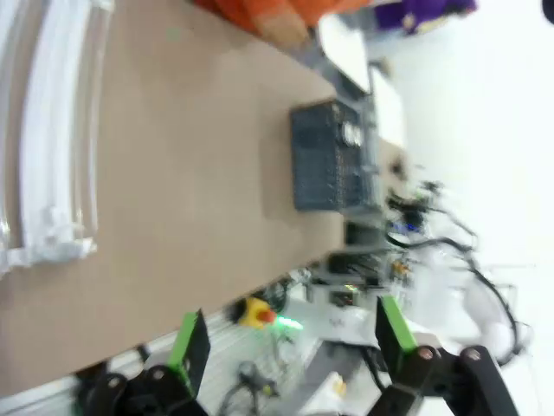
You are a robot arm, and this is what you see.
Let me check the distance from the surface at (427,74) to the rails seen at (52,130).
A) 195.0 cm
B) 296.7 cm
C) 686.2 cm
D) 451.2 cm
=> D
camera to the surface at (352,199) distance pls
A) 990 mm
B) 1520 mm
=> A
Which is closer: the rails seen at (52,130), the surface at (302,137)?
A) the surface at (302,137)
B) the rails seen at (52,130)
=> B
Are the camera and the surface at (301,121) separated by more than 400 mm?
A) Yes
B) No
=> A
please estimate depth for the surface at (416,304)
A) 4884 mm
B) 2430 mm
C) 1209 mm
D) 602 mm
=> B
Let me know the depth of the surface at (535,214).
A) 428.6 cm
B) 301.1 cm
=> B
